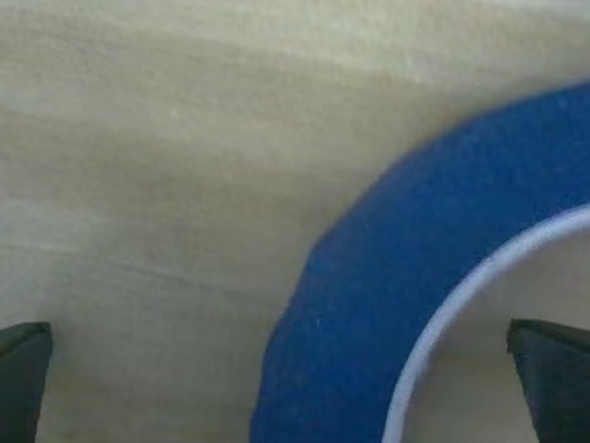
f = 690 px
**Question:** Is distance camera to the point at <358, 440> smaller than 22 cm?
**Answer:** yes

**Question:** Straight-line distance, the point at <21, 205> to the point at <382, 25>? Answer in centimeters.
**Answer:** 6.0

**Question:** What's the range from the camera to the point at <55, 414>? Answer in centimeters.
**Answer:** 10.0

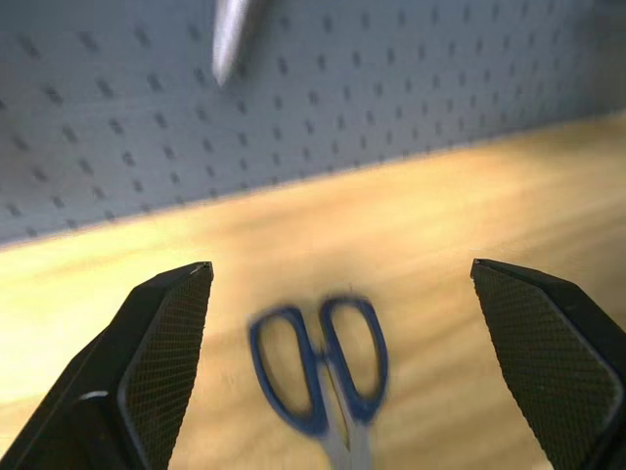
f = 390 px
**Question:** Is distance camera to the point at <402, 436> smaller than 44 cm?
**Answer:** yes

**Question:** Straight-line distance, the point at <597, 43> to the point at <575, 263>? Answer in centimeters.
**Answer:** 18.2

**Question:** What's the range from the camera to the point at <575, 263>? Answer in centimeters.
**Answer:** 30.3

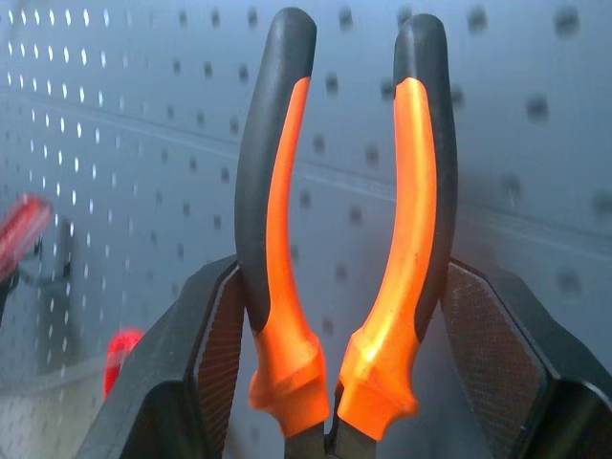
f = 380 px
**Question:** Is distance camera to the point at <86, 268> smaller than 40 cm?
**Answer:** yes

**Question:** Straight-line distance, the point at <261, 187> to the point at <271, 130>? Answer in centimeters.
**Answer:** 1.2

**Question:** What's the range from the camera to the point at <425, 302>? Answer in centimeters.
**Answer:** 8.1

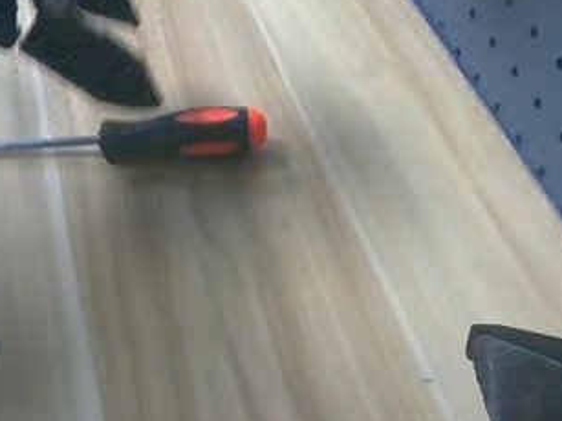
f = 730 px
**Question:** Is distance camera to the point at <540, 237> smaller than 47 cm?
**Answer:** yes

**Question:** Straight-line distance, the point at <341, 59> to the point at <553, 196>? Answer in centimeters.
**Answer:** 14.4

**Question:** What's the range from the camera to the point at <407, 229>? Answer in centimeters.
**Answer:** 36.9

